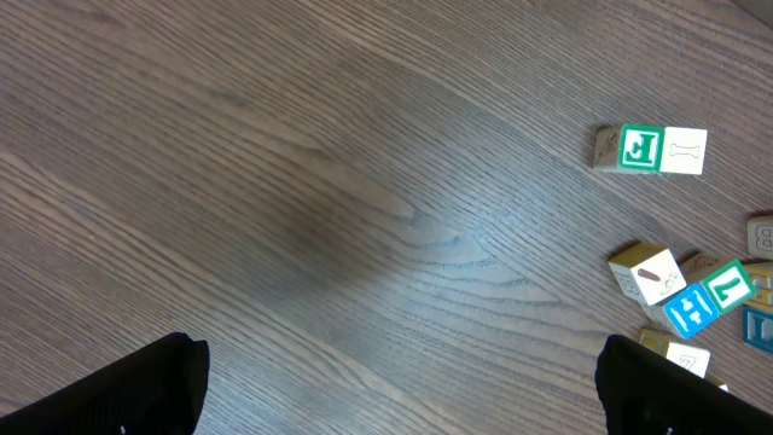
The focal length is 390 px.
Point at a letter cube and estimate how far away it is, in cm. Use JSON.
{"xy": [645, 267], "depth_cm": 27.0}
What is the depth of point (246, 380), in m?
0.301
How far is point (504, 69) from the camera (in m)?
0.292
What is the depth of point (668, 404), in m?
0.067
